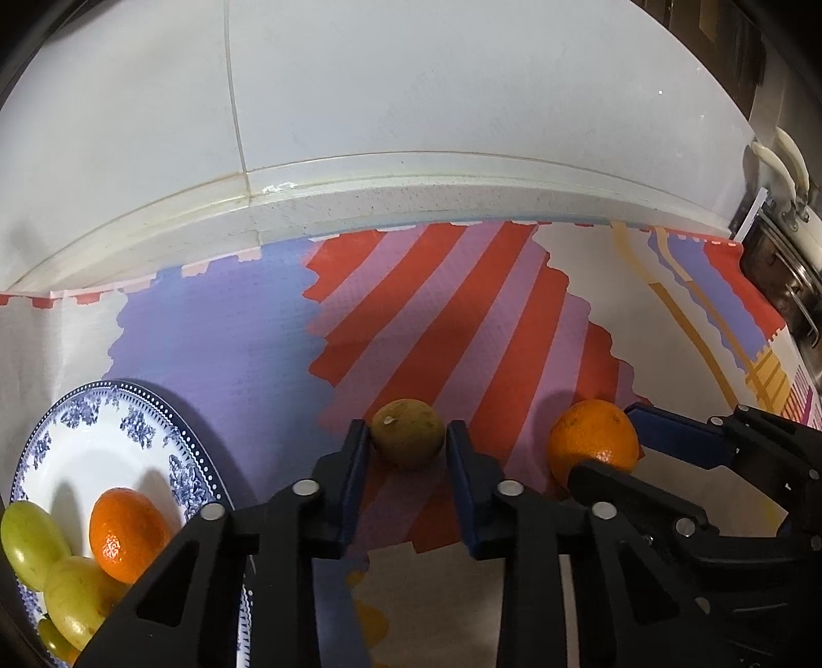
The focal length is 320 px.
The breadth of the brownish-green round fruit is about 2.8 cm.
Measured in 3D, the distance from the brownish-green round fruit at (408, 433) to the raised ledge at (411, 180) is 16.7 cm.
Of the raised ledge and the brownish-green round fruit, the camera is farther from the raised ledge.
